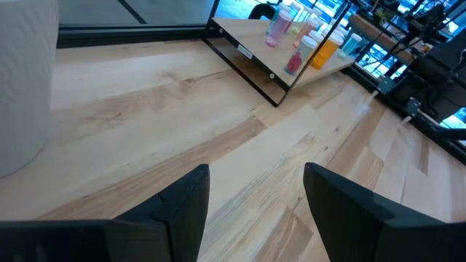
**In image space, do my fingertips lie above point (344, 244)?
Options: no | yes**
yes

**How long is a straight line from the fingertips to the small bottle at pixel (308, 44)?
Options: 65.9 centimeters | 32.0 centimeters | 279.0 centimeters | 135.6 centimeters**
32.0 centimeters

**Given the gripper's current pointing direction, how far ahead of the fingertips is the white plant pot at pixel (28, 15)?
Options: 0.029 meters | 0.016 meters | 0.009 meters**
0.029 meters

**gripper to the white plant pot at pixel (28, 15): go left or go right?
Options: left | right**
left

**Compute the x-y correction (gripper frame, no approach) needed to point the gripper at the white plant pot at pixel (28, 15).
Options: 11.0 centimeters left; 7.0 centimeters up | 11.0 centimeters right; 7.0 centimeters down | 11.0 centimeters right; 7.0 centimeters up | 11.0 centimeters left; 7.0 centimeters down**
11.0 centimeters left; 7.0 centimeters up

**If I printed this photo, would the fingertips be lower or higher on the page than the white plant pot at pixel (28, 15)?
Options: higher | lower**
lower

